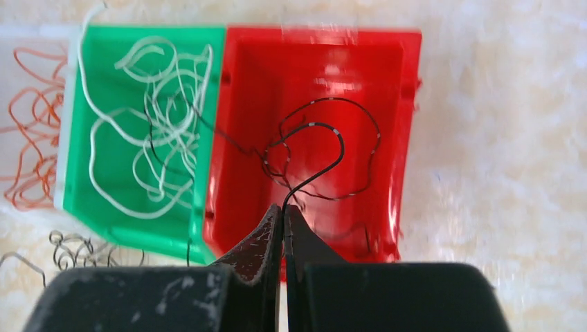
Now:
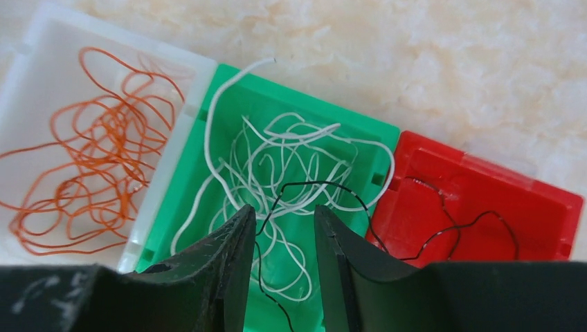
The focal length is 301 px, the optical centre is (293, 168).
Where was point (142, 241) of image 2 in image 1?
[64, 179]
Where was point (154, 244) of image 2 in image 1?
[71, 178]
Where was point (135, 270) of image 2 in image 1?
[64, 202]
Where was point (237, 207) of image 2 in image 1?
[128, 139]
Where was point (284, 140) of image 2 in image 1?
[166, 77]
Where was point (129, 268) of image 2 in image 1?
[61, 201]
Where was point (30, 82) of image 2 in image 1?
out of view
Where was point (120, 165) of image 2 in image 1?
hidden
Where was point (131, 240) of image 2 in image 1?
[58, 179]
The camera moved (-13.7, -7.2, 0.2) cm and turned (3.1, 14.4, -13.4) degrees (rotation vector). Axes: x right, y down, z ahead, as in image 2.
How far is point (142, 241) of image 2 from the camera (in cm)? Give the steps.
Same point in image 1: (64, 179)
Lens distortion: small
Corrected for the turn = (64, 179) rotated by (-3.1, -14.4, 13.4) degrees = (-83, 122)
Disparity in x = -83 - 142 = -225 px
Pixels from centre = -83 - 293 = -376 px
Depth = (focal length * move right - pixels from centre * move ahead) / disparity = (301 * (-13.7) - (-376) * 0.2) / (-225) = (-4123.7 - (-75.2)) / (-225) = -4048.5 / (-225) = 18.0 cm
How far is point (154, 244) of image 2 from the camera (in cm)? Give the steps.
Same point in image 1: (71, 178)
Lens distortion: small
Corrected for the turn = (71, 178) rotated by (-3.1, -14.4, 13.4) degrees = (-72, 123)
Disparity in x = -72 - 154 = -226 px
Pixels from centre = -72 - 293 = -365 px
Depth = (focal length * move right - pixels from centre * move ahead) / disparity = (301 * (-13.7) - (-365) * 0.2) / (-226) = (-4123.7 - (-73)) / (-226) = -4050.7 / (-226) = 17.9 cm
